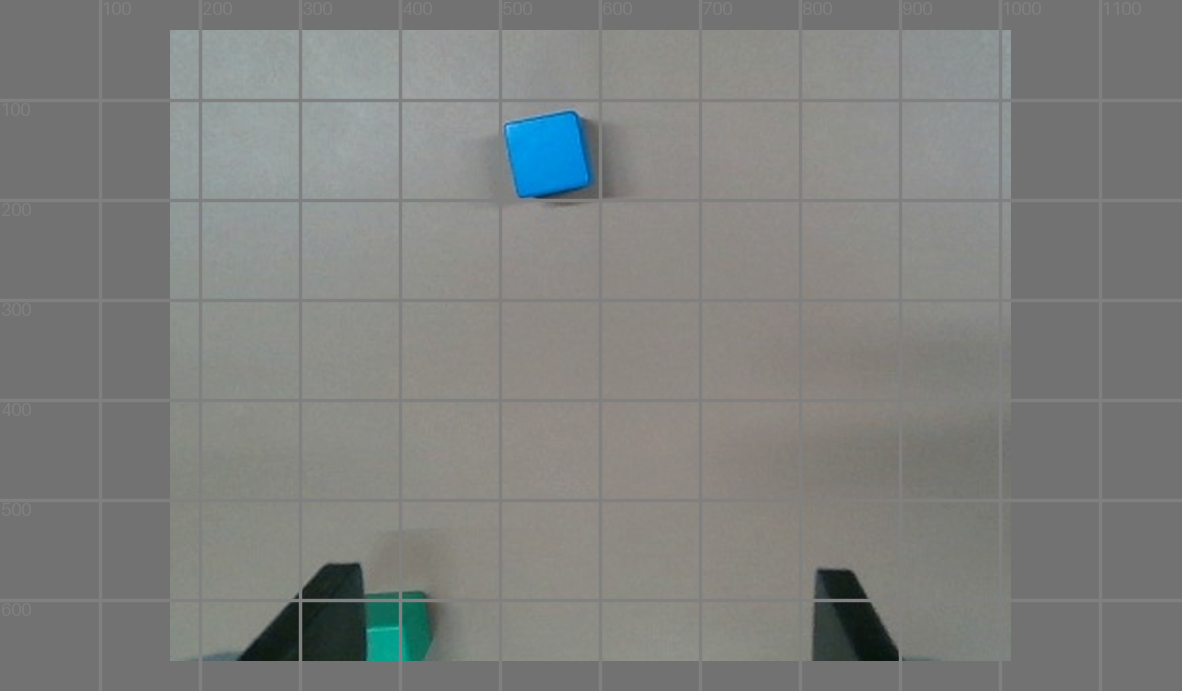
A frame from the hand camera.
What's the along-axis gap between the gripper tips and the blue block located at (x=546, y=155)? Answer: The remaining forward travel before the fingers are even with the blue block located at (x=546, y=155) is 14.0 inches.
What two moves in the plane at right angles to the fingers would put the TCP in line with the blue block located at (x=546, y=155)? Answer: Aiming the tool tip at the blue block located at (x=546, y=155) without moving forward requires 2.1 inches to the left and 4.8 inches up.
